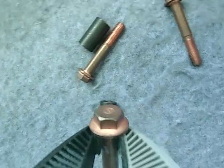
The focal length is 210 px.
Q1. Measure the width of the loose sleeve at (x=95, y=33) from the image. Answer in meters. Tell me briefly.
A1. The real width of the loose sleeve at (x=95, y=33) is roughly 0.018 meters.

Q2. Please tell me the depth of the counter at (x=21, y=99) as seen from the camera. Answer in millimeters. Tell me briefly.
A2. Measured from the camera, the counter at (x=21, y=99) is 254 millimeters away.

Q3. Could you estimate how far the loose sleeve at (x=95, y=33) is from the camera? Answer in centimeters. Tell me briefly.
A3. The z-distance from the camera to the loose sleeve at (x=95, y=33) is 21.7 centimeters.

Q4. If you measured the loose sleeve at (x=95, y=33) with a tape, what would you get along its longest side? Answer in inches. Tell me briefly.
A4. The real-world length of the loose sleeve at (x=95, y=33) comes to approximately 1.3 inches.

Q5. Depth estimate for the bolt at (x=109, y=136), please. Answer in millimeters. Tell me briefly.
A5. Measured from the camera, the bolt at (x=109, y=136) is 115 millimeters away.

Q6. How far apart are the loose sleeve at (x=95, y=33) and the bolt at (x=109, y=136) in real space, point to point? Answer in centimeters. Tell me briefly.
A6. From the loose sleeve at (x=95, y=33) to the bolt at (x=109, y=136) it is 13.4 centimeters.

